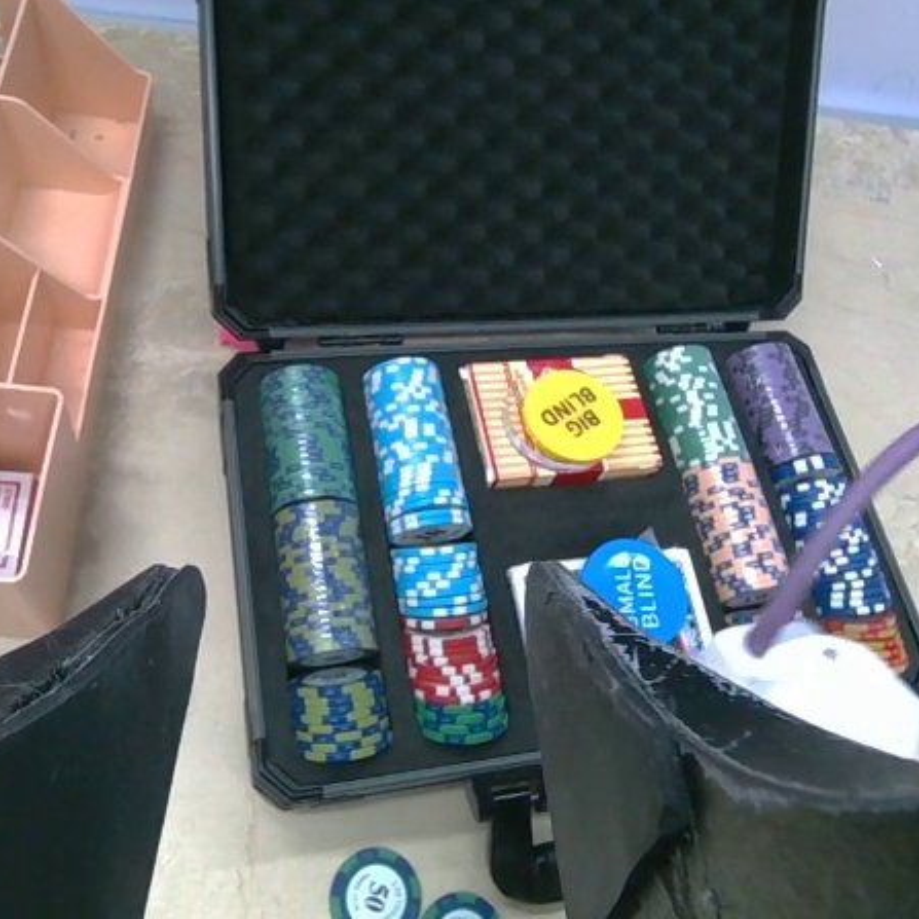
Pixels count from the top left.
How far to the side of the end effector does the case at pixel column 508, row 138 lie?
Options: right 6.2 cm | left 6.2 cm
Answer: right 6.2 cm
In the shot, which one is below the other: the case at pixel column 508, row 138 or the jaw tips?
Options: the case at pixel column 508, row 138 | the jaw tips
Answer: the jaw tips
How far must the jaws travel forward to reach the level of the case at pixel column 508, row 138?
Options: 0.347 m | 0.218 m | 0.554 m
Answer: 0.347 m
